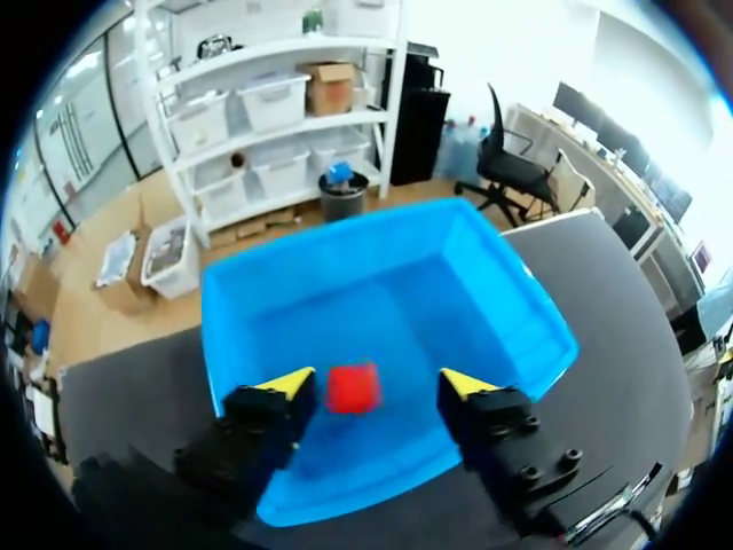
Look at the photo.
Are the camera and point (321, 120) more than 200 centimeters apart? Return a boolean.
False
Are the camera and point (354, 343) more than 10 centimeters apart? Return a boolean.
True
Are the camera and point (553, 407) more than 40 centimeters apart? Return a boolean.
False
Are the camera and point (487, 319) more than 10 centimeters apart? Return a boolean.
True
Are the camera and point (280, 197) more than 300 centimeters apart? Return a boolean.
False
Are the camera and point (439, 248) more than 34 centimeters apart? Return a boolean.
False
